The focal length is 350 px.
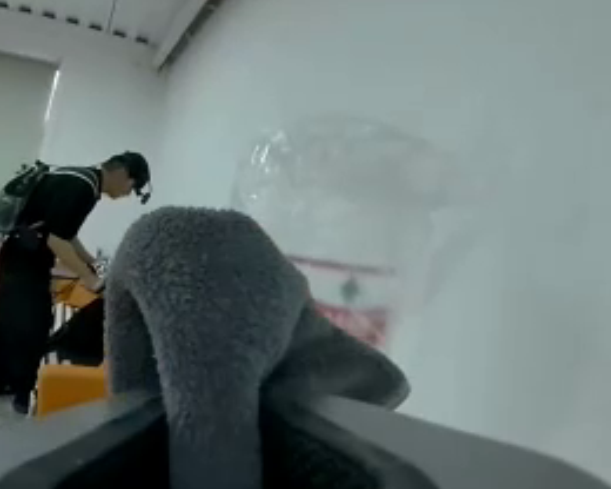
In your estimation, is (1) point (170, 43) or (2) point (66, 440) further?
(1) point (170, 43)

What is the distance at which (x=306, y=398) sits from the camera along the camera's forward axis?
9.3cm

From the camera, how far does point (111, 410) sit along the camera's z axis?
0.256ft

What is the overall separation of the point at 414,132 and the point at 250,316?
0.750 meters

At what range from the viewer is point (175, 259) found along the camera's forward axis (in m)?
0.086

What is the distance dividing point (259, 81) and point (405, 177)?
1.158 metres

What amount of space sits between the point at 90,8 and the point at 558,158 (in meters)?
3.198

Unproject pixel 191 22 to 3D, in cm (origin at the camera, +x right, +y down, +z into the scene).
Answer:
(-78.0, -161.2, 217.2)

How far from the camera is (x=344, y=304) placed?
413 mm

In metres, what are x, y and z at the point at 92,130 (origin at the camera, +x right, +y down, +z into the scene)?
(-1.844, -0.987, 2.632)

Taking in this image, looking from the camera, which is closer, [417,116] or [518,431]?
[518,431]

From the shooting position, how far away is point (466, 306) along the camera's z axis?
620 mm

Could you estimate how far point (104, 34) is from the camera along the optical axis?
2.502m

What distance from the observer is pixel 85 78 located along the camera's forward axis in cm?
250.8

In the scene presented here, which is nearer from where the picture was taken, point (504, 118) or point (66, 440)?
point (66, 440)

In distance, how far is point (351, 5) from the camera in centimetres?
94.0

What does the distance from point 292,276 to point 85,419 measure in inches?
2.52

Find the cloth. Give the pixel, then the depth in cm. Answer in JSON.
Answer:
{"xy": [200, 335], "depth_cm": 8.3}
